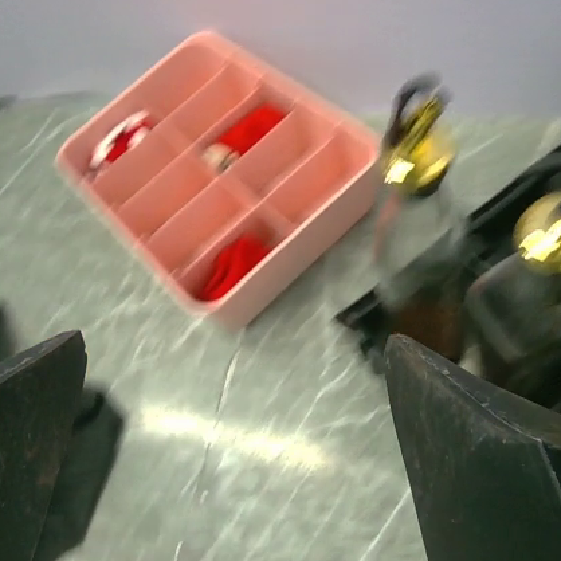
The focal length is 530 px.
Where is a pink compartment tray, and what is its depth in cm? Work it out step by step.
Pixel: (295, 192)
Edge pixels: (136, 251), (308, 91)
Apparent size = √((308 - 136)² + (251 - 91)²) = 235 px
Physical size ≈ 23.8 cm
Depth = focal length · physical size / apparent size = 530 · 23.8 / 235 = 53.7 cm
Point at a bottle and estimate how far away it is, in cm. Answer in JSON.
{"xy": [420, 230], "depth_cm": 30.7}
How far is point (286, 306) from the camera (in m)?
0.535
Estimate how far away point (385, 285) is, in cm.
34.7
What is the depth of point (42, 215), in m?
0.692
